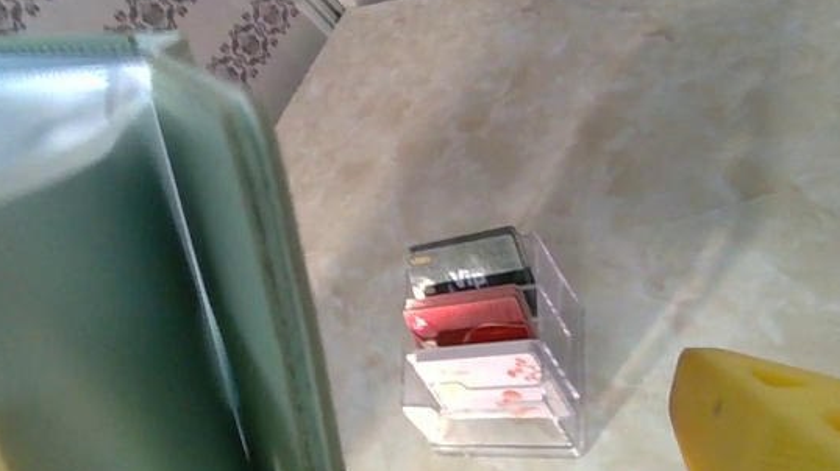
- After turning this image 90 degrees to the left, is the tray @ x=562, y=382 in the top or bottom half?
= top
- If each half of the frame held a separate inventory, which half's inventory, left or right, would be missing the card holder @ x=94, y=283?
= right
